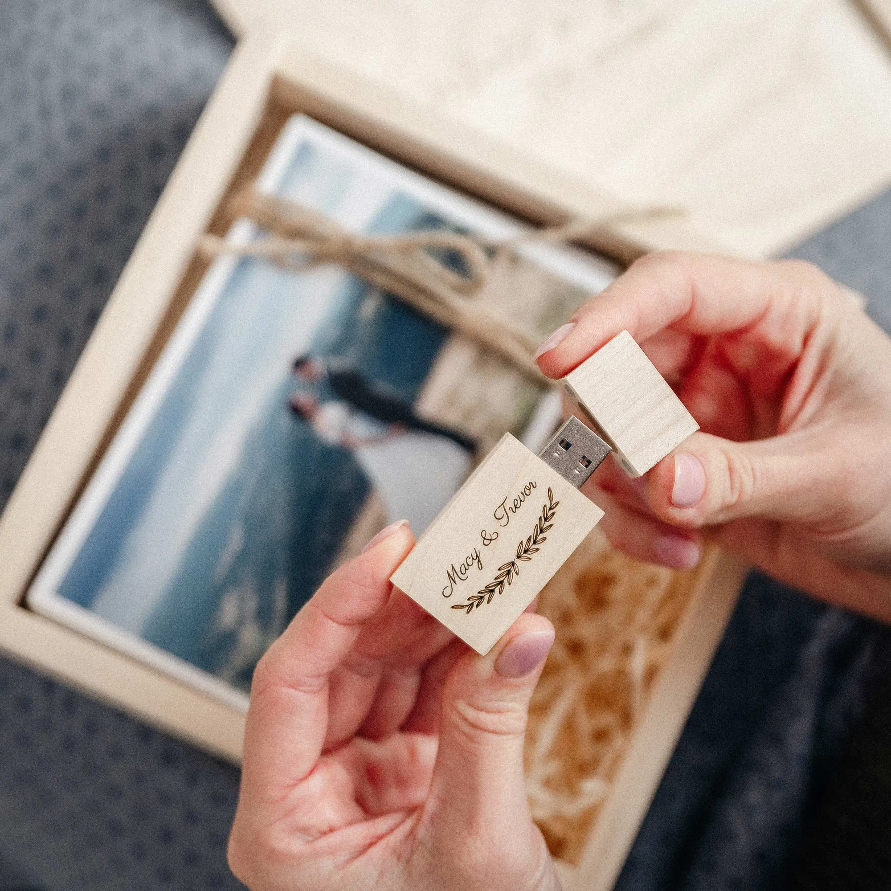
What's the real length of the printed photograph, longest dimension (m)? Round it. approximately 0.15 meters
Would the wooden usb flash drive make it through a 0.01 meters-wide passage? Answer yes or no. no
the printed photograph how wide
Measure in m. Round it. approximately 0.08 meters
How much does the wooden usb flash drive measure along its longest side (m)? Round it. approximately 0.07 meters
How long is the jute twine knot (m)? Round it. approximately 0.12 meters
